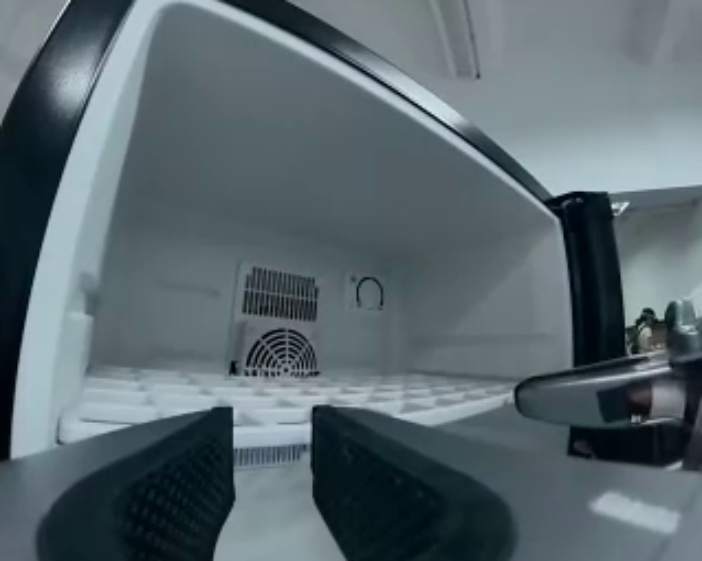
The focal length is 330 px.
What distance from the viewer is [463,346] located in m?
0.368

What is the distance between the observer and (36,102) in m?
0.053

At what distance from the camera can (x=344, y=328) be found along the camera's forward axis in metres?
0.385

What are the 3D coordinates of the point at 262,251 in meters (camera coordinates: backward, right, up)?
(-0.321, -0.087, 0.028)

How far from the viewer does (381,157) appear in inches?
7.79

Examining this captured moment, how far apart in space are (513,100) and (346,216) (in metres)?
2.919

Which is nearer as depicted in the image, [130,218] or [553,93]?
[130,218]

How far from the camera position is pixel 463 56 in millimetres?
2382

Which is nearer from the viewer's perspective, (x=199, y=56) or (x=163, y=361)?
(x=199, y=56)

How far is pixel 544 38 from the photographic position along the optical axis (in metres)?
2.110

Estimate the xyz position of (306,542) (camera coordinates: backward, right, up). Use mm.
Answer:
(-320, -35, -292)

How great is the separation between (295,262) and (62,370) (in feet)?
0.924

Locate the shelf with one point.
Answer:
[313, 392]

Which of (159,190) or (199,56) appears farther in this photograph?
(159,190)

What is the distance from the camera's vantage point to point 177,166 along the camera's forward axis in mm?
186

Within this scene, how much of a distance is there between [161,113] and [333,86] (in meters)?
0.086

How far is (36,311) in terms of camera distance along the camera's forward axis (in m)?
0.053

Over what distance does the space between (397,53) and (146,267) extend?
299.6 cm
